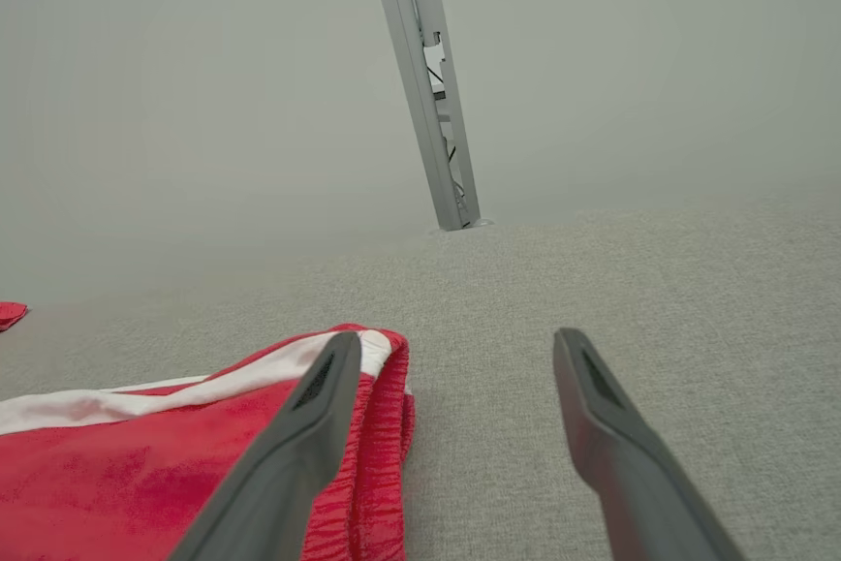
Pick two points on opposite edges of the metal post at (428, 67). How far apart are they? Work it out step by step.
Actual span ≈ 6.5 cm
Endpoints: (401, 74), (451, 62)
Apparent span = √((451 - 401)² + (74 - 62)²) = 51 px
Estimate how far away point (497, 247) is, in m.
0.376
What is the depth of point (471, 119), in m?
0.637
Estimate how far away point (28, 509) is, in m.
0.202
